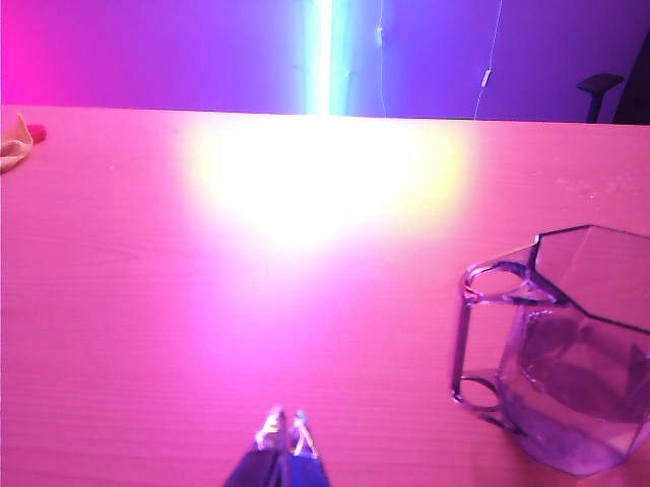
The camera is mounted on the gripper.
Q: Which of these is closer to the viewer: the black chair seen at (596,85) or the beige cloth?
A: The beige cloth.
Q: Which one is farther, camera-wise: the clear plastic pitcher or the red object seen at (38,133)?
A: The red object.
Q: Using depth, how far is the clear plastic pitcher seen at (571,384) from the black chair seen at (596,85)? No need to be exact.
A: 156 centimeters.
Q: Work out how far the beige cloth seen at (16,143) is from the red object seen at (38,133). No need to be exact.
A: 5 centimeters.
